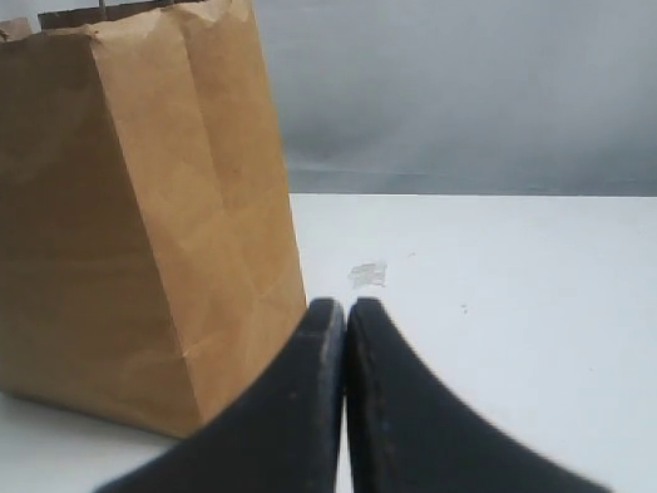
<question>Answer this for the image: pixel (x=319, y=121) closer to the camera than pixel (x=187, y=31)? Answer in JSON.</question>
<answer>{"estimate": false}</answer>
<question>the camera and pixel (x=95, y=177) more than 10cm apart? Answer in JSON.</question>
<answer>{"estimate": true}</answer>
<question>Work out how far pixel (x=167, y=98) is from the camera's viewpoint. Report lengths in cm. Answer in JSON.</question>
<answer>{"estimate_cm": 36.0}</answer>
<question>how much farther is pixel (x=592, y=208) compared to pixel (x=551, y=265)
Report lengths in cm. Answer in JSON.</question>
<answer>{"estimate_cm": 8.7}</answer>
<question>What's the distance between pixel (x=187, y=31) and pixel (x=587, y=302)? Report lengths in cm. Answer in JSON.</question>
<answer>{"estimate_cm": 36.8}</answer>
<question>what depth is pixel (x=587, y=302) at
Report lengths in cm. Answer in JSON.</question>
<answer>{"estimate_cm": 50.3}</answer>
